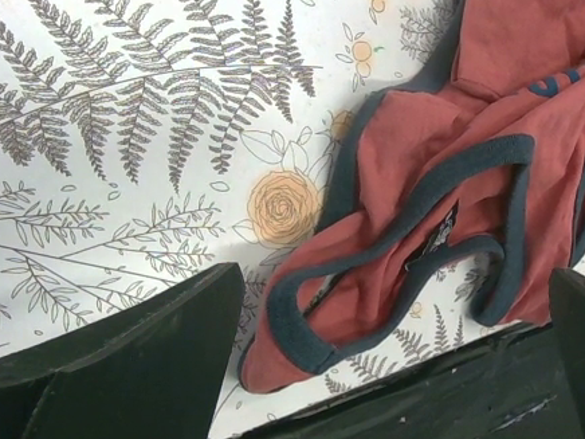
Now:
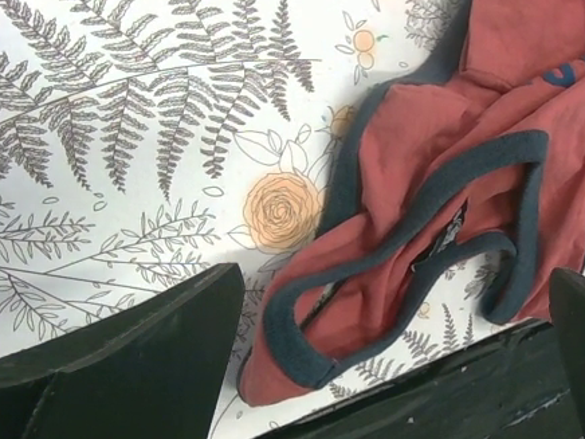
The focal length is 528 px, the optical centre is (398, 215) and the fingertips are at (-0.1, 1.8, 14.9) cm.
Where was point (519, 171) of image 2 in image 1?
[507, 175]
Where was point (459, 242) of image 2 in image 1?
[450, 244]
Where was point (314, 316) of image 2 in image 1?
[313, 308]
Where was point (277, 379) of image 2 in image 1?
[278, 362]
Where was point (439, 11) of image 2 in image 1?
[431, 26]
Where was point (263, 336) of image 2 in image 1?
[266, 321]
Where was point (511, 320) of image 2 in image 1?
[500, 322]
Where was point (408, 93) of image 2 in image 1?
[403, 99]
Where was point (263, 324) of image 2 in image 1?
[267, 310]
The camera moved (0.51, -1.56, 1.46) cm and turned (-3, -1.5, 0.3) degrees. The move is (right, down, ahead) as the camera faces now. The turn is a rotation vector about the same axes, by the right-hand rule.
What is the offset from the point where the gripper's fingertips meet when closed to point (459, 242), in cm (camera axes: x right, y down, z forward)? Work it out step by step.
Same point in image 1: (450, 244)
Lens distortion: small
Without the rotation = (450, 244) rotated by (3, 1.5, -0.3) degrees = (464, 216)
Parallax in y = 216 - 242 = -26 px
Pixels from centre = 216 - 215 = 1 px
Depth = (focal length · move down - pixels from centre · move ahead) / parallax = (528 · (-1.56) - 1 · 1.46) / (-26) = (-823.68 - 1.46) / (-26) = -825.14 / (-26) = 31.7 cm
Right of the camera = (x - centre x) · depth / focal length = (459 - 398) · 31.7 / 528 = 3.7 cm
Down from the camera = (y - centre y) · depth / focal length = (242 - 215) · 31.7 / 528 = 1.6 cm
Offset = (right, down, depth) - fingertips = (3.7, 1.6, 31.7) - (-0.1, 1.8, 14.9) = (3.8, -0.2, 16.8) cm
Is that point where the fingertips would close? no
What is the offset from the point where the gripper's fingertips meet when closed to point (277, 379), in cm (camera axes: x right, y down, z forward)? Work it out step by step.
Same point in image 1: (278, 362)
Lens distortion: small
Without the rotation = (278, 362) rotated by (3, 1.5, -0.3) degrees = (295, 332)
Parallax in y = 332 - 379 = -47 px
Pixels from centre = 332 - 215 = 117 px
Depth = (focal length · move down - pixels from centre · move ahead) / parallax = (528 · (-1.56) - 117 · 1.46) / (-47) = (-823.68 - 170.82) / (-47) = -994.5 / (-47) = 21.2 cm
Right of the camera = (x - centre x) · depth / focal length = (277 - 398) · 21.2 / 528 = -4.9 cm
Down from the camera = (y - centre y) · depth / focal length = (379 - 215) · 21.2 / 528 = 6.6 cm
Offset = (right, down, depth) - fingertips = (-4.9, 6.6, 21.2) - (-0.1, 1.8, 14.9) = (-4.8, 4.8, 6.3) cm
Is that point where the fingertips would close? no
